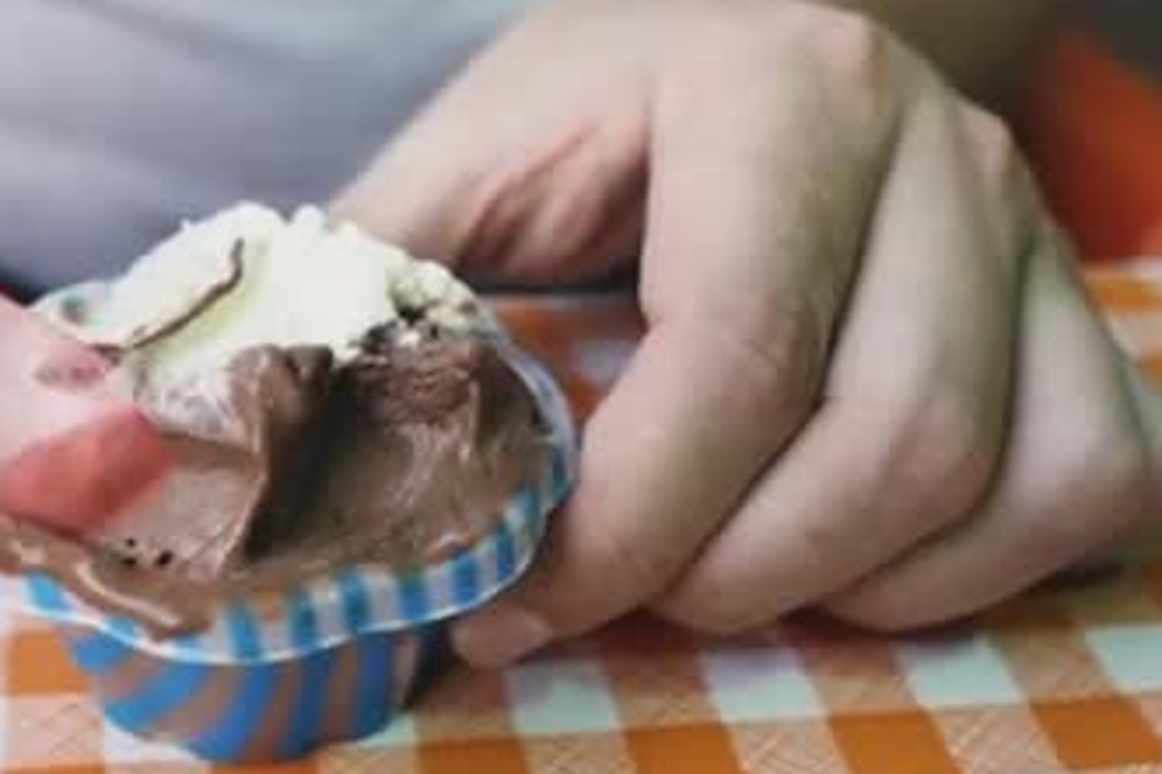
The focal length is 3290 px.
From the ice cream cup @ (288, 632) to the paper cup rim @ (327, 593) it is 7 millimetres.
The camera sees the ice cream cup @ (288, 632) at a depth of 410 millimetres.
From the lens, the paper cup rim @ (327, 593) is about 411 millimetres away.
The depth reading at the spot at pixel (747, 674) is 452 millimetres.
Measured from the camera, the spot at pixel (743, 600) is 444 millimetres away.
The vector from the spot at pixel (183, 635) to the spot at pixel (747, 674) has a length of 88 millimetres.
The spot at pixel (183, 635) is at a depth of 409 millimetres.
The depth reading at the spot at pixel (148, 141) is 593 millimetres.
